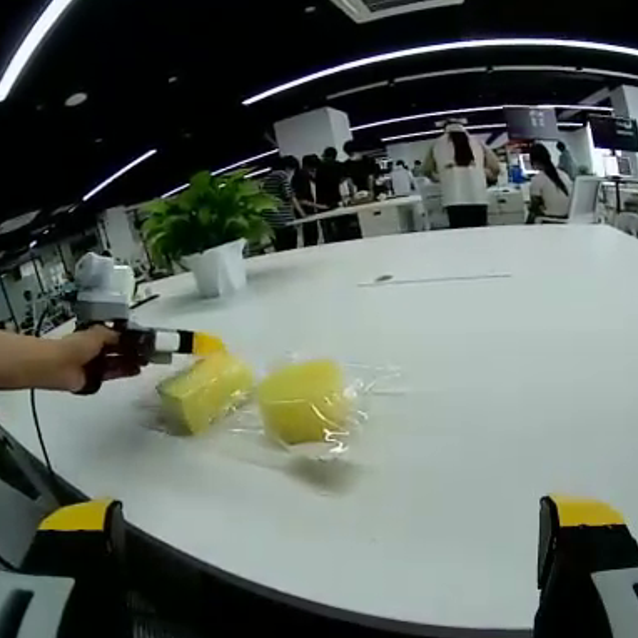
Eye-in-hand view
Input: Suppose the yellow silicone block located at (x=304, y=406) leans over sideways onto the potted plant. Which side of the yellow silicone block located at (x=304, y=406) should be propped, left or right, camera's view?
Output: left
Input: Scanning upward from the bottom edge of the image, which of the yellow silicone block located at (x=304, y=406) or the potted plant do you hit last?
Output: the potted plant
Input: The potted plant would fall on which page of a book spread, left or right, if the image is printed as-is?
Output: left
